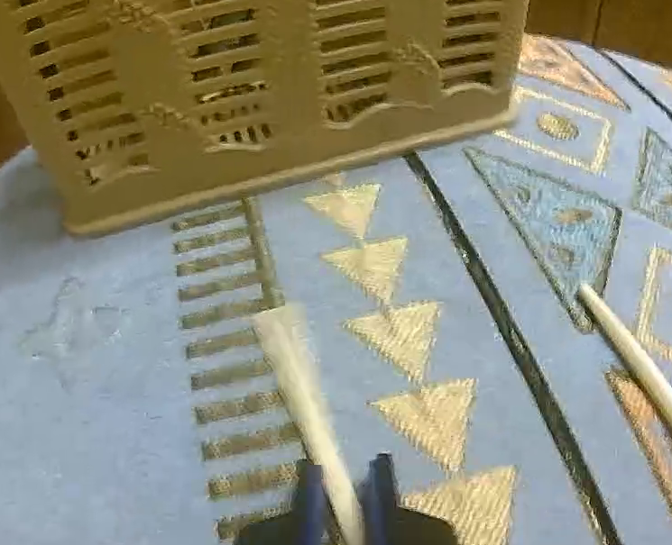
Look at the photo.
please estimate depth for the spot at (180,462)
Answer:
13.3 cm
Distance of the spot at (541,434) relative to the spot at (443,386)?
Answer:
2.9 cm
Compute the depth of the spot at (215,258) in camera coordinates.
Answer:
17.8 cm
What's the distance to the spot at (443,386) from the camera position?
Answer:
14.1 cm
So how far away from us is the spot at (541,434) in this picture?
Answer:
12.9 cm
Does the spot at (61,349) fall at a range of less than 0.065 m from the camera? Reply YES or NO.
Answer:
NO
